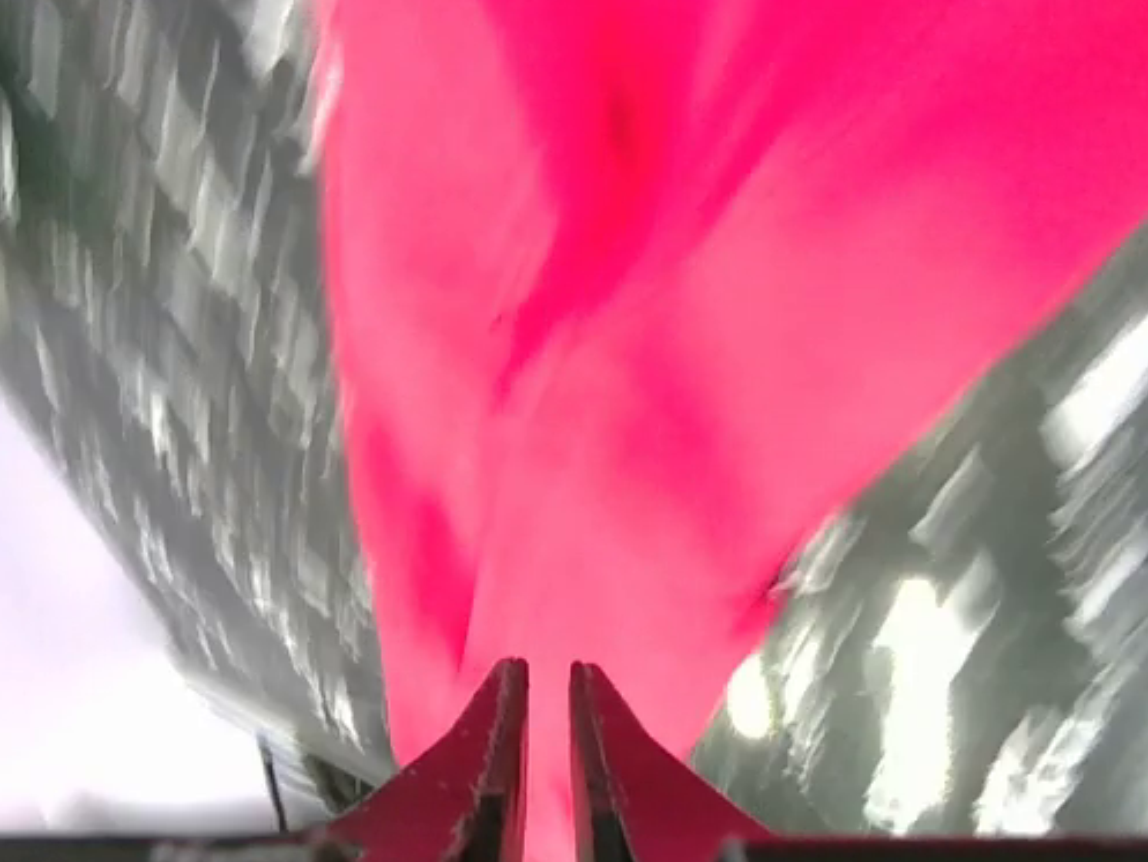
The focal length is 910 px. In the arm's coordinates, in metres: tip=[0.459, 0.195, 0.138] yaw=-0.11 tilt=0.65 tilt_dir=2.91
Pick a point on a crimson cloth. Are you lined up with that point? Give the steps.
Crimson cloth: at (673, 253)
Where the gripper would land if it went straight down: (860, 331)
Gap right in the image ≈ -0.053 m
Gap up in the image ≈ 0.004 m
Image right, in the arm's axes = (cos(yaw), sin(yaw)) = (cos(-0.11), sin(-0.11)) = (0.994, -0.110)
Image up, in the arm's axes = (-sin(yaw), cos(yaw)) = (0.110, 0.994)
Move = gap right × image right + gap up × image up = -0.053 × (0.994, -0.110) + 0.004 × (0.110, 0.994) = (-0.052, 0.010) m
Goal = tip + move = (0.459, 0.195) + (-0.052, 0.010) = (0.407, 0.205) m
Length of the move = √((-0.052)² + 0.010²) = 0.053 m
Lined up (within 0.02 m)? 0.053 ≥ 0.02, so no
